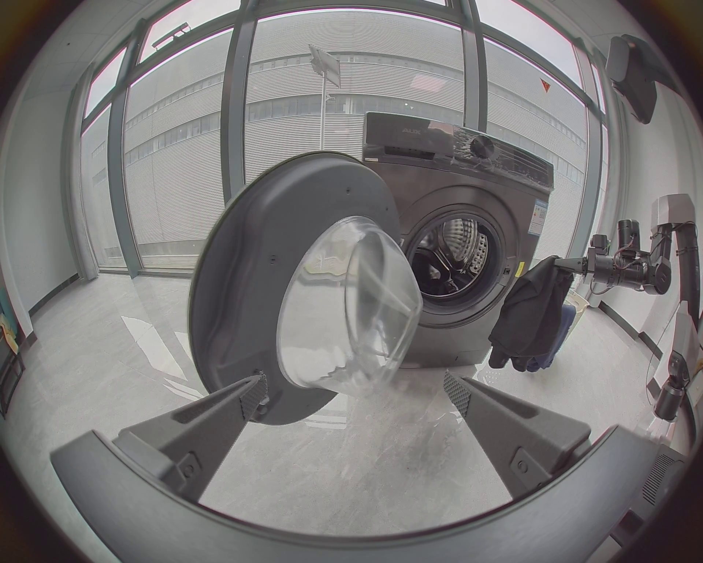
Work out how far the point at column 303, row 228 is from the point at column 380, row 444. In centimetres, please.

It comes to 63.9 centimetres.

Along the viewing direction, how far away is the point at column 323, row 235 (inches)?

The point at column 323, row 235 sits about 8.4 inches away.

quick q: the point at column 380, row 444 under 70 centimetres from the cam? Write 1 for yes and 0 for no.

1

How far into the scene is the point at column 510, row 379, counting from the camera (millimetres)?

The depth is 637 millimetres.

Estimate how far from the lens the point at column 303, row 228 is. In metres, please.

0.183 metres from the camera.

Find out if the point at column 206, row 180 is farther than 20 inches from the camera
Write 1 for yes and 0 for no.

1

